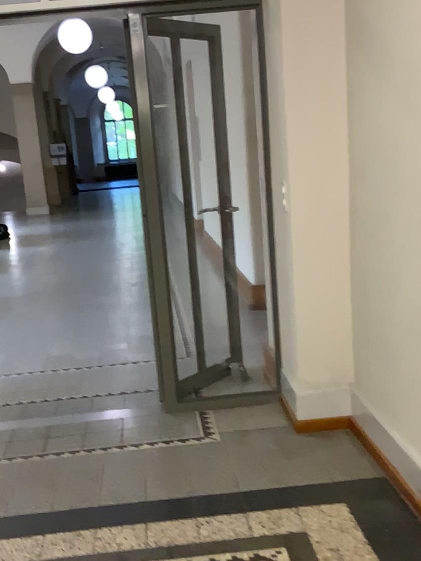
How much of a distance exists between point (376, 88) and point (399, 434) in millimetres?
1409

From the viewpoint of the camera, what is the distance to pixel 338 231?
3901 mm

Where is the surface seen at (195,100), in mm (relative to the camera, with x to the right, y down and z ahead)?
(-79, -939, 4229)

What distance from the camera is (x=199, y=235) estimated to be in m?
4.38

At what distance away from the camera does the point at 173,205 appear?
14.2 feet

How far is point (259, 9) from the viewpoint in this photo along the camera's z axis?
4.16 metres

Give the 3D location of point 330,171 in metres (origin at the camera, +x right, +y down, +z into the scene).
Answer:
(0.57, -0.51, 3.84)

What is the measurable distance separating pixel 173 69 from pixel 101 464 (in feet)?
6.63

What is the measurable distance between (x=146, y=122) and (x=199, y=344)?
1383 millimetres

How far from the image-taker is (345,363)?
4.00 meters

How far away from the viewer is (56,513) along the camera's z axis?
3.24 meters

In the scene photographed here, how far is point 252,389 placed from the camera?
4.58m

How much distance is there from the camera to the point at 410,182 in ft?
9.71

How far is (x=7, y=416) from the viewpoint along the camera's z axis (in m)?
4.49

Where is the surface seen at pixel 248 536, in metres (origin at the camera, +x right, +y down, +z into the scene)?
(0.14, 0.96, 2.96)
